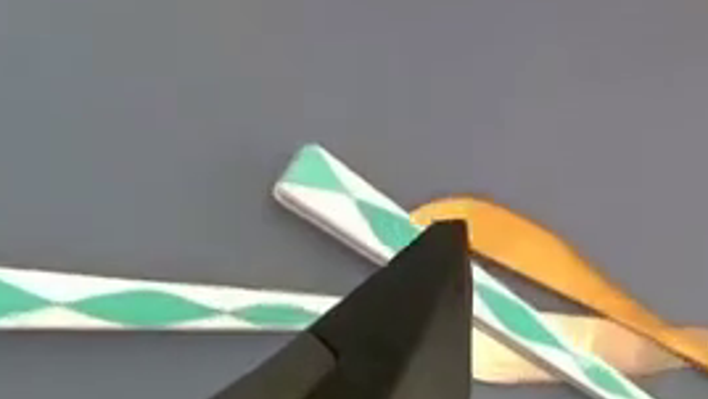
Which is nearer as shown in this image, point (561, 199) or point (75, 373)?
point (75, 373)

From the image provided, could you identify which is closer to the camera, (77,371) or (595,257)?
(77,371)

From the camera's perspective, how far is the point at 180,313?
0.215 metres

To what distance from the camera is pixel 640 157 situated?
9.90 inches

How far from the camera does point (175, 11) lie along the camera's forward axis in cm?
23.2

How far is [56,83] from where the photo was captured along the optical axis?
22.3 cm

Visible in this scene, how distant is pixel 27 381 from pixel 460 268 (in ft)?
0.488

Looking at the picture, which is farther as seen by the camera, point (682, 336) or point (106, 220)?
point (682, 336)

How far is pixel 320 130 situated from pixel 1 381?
9.3 centimetres

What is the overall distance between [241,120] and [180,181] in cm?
2.2

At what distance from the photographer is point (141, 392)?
0.706 ft

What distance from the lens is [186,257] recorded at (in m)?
0.222

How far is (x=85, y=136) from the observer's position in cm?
22.2

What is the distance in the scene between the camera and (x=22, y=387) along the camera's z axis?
211 mm

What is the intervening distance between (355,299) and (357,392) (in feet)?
0.058

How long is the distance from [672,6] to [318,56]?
11.7 cm

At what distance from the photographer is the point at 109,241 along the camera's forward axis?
21.9 cm

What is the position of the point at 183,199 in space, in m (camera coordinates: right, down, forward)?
(-0.041, -0.001, 0.224)

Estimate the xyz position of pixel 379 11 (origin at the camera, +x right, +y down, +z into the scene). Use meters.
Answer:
(0.007, -0.053, 0.243)

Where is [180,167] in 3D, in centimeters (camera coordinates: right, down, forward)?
(-4.2, -0.8, 22.5)
